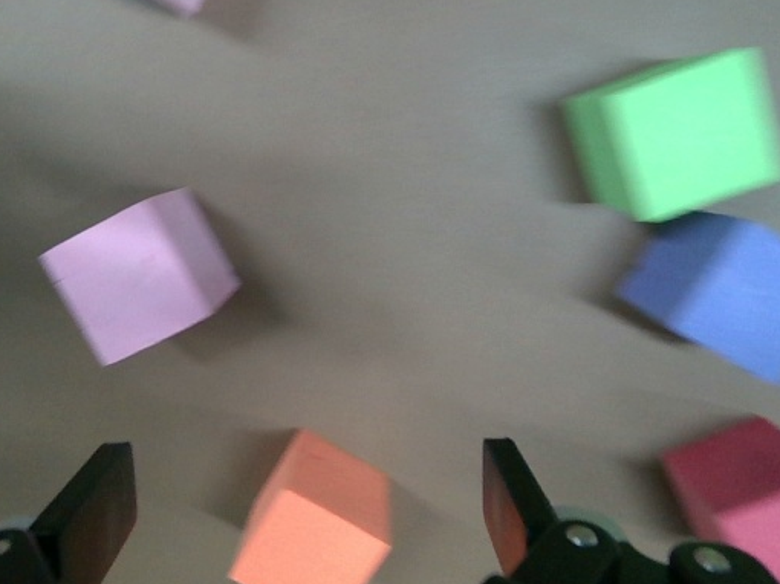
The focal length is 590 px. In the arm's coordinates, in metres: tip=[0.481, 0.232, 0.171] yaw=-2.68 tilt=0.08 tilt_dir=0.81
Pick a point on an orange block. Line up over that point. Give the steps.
Orange block: pixel (311, 515)
Spot straight below the gripper: (350, 292)
Gap right in the picture ≈ -0.016 m
Gap up in the picture ≈ -0.100 m
Picture right, in the arm's axes = (cos(yaw), sin(yaw)) = (cos(-2.68), sin(-2.68)) = (-0.895, -0.445)
Picture up, in the arm's axes = (-sin(yaw), cos(yaw)) = (0.445, -0.895)
Move = gap right · picture right + gap up · picture up = -0.016 · (-0.895, -0.445) + (-0.100) · (0.445, -0.895) = (-0.030, 0.097) m
New position = tip + move = (0.481, 0.232) + (-0.030, 0.097) = (0.451, 0.329) m
Length of the move = √((-0.030)² + 0.097²) = 0.102 m
Lined up before the move (within 0.02 m)? 0.102 ≥ 0.02, so no
